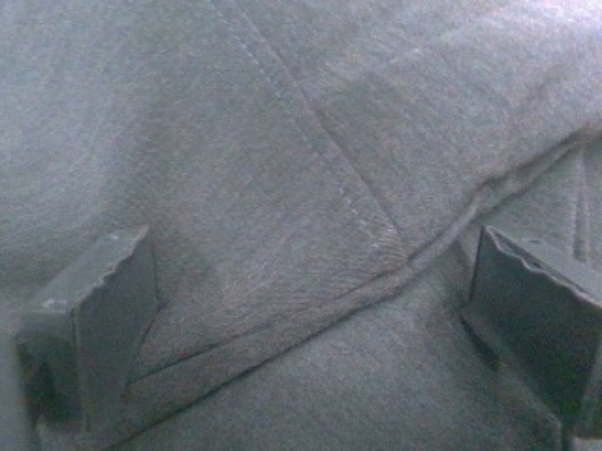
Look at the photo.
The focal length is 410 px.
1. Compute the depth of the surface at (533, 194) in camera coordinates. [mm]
114 millimetres
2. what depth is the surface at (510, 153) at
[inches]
4.2 inches
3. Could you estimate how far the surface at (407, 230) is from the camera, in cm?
9.8 centimetres
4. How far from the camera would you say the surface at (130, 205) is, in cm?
9.9 centimetres
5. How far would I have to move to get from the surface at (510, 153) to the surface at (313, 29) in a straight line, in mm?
67 millimetres
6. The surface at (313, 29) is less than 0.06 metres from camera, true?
no
